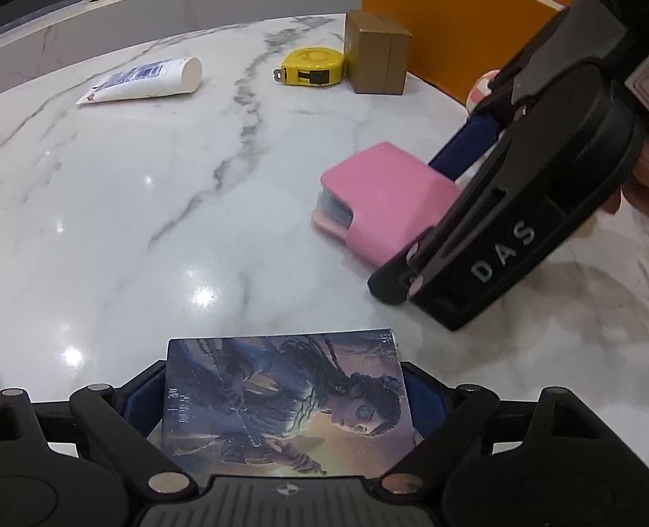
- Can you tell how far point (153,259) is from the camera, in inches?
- ~7.5 in.
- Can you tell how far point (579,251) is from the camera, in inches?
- ~8.4 in.
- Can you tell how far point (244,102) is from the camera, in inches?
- ~11.4 in.
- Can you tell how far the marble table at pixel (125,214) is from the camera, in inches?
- ~8.2 in.
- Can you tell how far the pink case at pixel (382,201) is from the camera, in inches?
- ~7.3 in.
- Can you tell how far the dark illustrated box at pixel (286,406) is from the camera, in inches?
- ~4.9 in.
